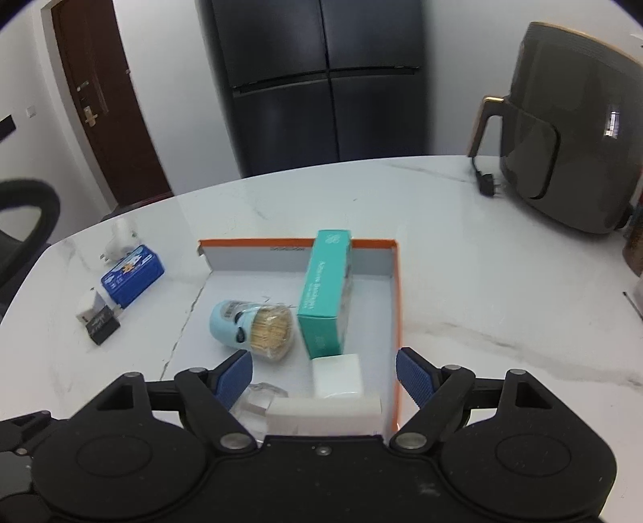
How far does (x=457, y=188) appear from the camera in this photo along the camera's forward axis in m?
0.442

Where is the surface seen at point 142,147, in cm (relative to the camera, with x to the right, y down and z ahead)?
(-139.1, -104.5, 184.5)

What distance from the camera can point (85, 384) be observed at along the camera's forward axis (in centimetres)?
26.7

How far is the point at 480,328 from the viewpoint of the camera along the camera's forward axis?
267 mm

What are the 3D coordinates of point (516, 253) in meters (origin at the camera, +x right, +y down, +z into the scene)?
(0.249, -0.038, 0.329)

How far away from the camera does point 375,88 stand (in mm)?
1054

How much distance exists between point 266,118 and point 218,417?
4.235ft

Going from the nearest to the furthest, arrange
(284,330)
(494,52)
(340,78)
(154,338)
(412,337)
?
(284,330), (412,337), (154,338), (494,52), (340,78)

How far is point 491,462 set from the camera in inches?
1.77

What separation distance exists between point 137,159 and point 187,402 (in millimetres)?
2536

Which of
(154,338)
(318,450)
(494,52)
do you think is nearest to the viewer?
(318,450)

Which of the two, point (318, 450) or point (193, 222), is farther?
point (193, 222)

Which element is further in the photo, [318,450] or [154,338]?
[154,338]

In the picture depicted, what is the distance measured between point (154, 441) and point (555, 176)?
46.8 cm

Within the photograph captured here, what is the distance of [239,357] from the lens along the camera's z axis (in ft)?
0.392

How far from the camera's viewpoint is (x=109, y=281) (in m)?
0.340

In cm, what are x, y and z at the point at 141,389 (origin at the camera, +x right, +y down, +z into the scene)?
(-5.3, 3.1, 7.2)

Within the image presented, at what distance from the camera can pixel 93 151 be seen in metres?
1.761

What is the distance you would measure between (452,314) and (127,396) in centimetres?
28.5

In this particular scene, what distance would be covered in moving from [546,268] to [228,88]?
1.282m

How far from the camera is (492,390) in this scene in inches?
3.16

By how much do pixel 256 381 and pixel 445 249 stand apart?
26.4 centimetres

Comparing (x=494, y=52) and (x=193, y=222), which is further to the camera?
(x=494, y=52)
